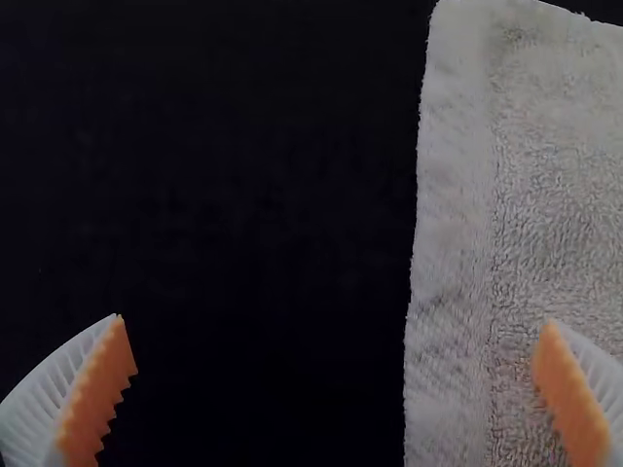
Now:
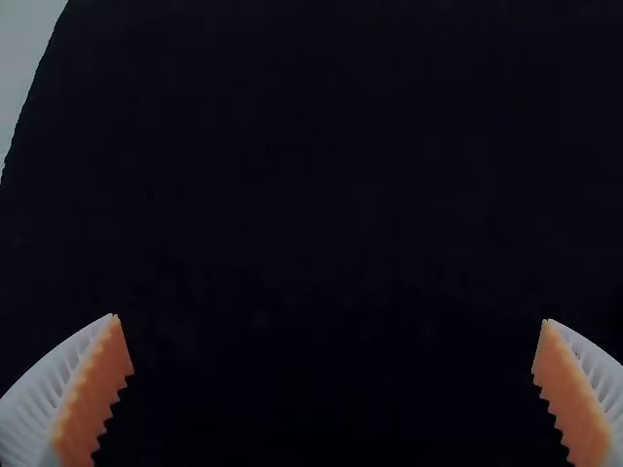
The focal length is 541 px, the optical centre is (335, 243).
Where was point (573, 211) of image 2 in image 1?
out of view
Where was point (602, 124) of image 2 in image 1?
out of view
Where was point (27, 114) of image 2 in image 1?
out of view
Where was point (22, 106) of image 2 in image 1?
out of view
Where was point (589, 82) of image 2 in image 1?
out of view
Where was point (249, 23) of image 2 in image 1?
out of view
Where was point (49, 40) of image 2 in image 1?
out of view
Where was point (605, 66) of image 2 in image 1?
out of view
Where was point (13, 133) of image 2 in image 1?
out of view
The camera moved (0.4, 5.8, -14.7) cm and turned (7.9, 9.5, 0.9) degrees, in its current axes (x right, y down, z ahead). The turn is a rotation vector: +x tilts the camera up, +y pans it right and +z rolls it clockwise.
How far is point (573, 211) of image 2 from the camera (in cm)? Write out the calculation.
In image 1: out of view, so can't triangulate
Depth ≈ 26.8 cm
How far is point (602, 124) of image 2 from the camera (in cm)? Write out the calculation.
In image 1: out of view, so can't triangulate
Depth ≈ 30.4 cm
